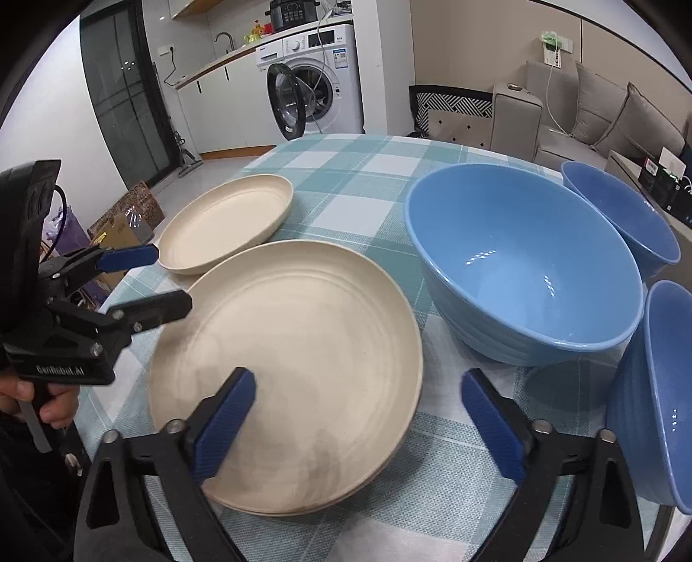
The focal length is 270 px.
distance from camera to the spot at 318,92: 45 in
measured depth of the spot at 510,219: 7 in
the spot at 482,495 observed depth: 4 in
line length the spot at 287,210 to the spot at 318,92: 50 in
viewer distance to the spot at 495,339: 4 in
closest between the spot at 396,520 and the spot at 287,210: the spot at 396,520
